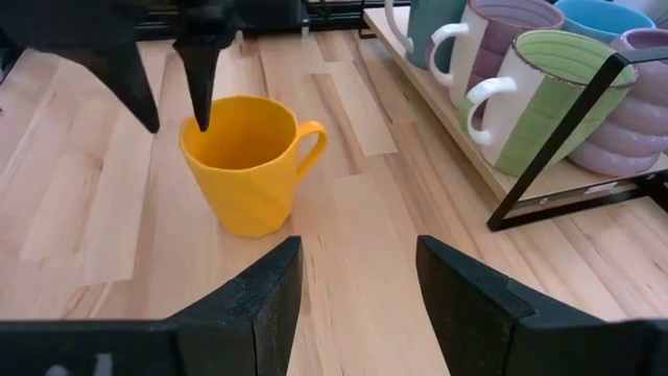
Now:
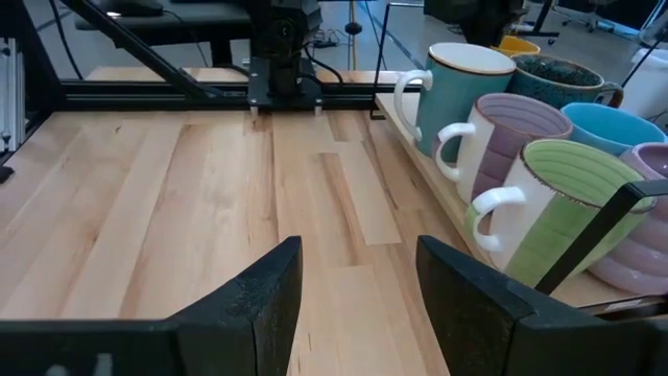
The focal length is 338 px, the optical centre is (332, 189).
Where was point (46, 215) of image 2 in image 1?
[46, 148]
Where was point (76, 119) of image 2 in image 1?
[52, 53]
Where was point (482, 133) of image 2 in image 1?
[475, 31]
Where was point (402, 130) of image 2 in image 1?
[393, 43]
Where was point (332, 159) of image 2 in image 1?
[324, 79]
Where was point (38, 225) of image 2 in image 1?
[40, 157]
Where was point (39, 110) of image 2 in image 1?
[9, 47]
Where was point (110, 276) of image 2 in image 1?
[123, 197]
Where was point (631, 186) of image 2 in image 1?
[617, 55]
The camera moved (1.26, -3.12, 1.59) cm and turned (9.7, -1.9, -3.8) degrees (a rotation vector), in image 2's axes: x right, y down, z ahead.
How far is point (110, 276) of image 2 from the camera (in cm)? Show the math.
In image 1: (123, 197)
Lens distortion: small
Without the rotation = (123, 197) rotated by (-9.7, 1.9, 3.8) degrees = (133, 241)
Shift in y = 241 - 276 = -35 px
Pixels from centre = 241 - 189 = 52 px
Depth = (focal length * move down - pixels from centre * move ahead) / shift = (338 * (-3.12) - 52 * 1.59) / (-35) = (-1054.56 - 82.68) / (-35) = -1137.24 / (-35) = 32.5 cm
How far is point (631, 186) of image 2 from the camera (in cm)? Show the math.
In image 1: (617, 55)
Lens distortion: small
Without the rotation = (617, 55) rotated by (-9.7, 1.9, 3.8) degrees = (629, 134)
Shift in y = 134 - 186 = -52 px
Pixels from centre = 134 - 189 = -55 px
Depth = (focal length * move down - pixels from centre * move ahead) / shift = (338 * (-3.12) - (-55) * 1.59) / (-52) = (-1054.56 - (-87.45)) / (-52) = -967.11 / (-52) = 18.6 cm
